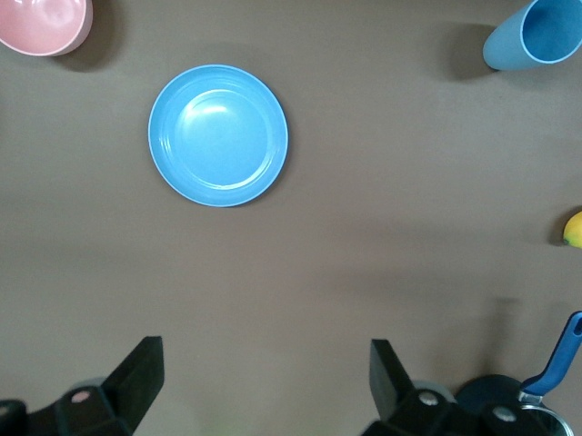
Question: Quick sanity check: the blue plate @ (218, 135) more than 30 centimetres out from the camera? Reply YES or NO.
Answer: YES

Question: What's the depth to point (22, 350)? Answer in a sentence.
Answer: In camera coordinates, point (22, 350) has a depth of 59.6 centimetres.

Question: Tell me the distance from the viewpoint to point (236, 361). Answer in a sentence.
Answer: The camera sees point (236, 361) at a depth of 60.7 centimetres.

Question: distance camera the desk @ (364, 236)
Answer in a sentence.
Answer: The desk @ (364, 236) sits 56.0 centimetres from the camera.

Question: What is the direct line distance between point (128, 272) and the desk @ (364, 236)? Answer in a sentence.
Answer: The estimated distance from the desk @ (364, 236) to point (128, 272) is 38.4 centimetres.

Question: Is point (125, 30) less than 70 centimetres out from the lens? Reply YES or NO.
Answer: YES

